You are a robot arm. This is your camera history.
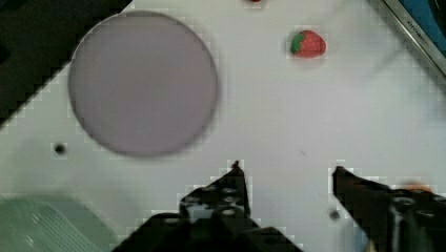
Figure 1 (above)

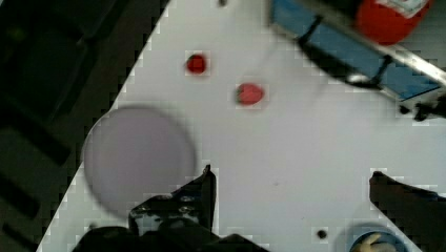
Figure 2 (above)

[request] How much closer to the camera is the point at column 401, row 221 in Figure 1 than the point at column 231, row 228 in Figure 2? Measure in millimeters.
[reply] 444 millimetres
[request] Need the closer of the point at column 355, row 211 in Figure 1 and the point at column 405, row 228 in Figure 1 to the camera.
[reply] The point at column 405, row 228 in Figure 1
